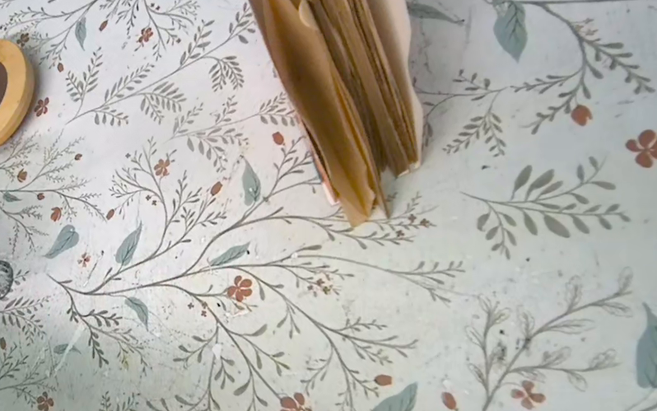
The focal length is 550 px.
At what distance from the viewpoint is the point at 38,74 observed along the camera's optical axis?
0.452m

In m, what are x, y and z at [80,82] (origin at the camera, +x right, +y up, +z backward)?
(-0.205, 0.100, -0.437)

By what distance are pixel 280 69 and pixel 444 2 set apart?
0.452 feet

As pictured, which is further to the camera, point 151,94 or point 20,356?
point 151,94

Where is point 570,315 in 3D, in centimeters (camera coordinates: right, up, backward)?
(10.6, -5.1, -31.9)

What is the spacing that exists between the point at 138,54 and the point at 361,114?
0.707ft

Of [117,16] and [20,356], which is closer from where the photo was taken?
[20,356]

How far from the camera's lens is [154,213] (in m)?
0.382

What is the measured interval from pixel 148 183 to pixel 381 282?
0.173 m

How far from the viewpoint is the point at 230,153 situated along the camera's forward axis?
385 millimetres

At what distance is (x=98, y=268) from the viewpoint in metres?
0.377

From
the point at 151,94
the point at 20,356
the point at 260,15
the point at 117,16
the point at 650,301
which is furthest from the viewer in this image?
the point at 117,16

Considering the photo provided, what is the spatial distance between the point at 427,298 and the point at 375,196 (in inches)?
2.29

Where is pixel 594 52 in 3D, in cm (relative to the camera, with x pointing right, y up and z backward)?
(12.5, 7.2, -35.9)

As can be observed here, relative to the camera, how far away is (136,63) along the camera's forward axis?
1.411ft

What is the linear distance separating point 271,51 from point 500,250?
0.501 ft

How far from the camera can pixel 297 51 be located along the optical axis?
296 mm

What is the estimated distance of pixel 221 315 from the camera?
13.71 inches

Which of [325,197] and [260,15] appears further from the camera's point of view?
[325,197]

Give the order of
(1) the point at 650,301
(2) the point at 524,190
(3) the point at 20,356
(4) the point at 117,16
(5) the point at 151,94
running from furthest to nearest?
(4) the point at 117,16 > (5) the point at 151,94 > (3) the point at 20,356 > (2) the point at 524,190 > (1) the point at 650,301

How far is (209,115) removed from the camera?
0.399 metres

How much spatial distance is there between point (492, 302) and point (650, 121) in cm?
10.8

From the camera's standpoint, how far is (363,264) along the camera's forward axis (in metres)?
0.344
